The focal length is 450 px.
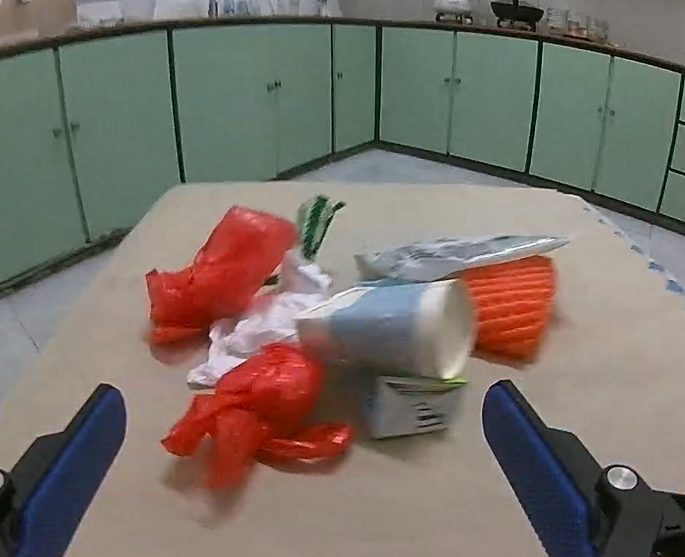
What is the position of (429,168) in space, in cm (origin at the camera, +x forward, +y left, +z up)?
(225.1, -45.7, 56.7)

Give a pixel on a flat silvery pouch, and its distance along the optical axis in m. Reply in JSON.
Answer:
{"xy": [458, 248], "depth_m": 0.306}

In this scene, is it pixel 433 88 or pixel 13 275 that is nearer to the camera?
pixel 13 275

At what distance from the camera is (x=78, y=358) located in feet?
0.86

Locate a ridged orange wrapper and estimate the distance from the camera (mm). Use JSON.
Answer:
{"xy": [513, 308], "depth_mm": 270}

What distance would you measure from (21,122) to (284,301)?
1.24 meters

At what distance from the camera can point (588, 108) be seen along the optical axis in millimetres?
1729

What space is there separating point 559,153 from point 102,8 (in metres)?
2.19

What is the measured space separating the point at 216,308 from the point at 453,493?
0.585ft

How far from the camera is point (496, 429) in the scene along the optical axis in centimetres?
10.1

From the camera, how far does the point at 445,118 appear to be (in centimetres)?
220.4

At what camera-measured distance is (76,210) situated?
124.8 centimetres

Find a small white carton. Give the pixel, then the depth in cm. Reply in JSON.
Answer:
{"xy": [414, 407], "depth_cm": 22.0}

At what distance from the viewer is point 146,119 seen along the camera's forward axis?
52.83 inches

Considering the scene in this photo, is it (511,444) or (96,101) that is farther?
(96,101)

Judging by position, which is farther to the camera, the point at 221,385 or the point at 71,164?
the point at 71,164

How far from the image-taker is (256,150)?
180.6 cm

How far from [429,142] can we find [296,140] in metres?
0.78

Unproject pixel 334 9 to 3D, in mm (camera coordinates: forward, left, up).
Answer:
(2520, 24, 1734)

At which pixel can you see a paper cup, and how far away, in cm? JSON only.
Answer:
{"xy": [392, 330], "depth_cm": 20.5}

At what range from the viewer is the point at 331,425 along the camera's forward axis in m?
0.22
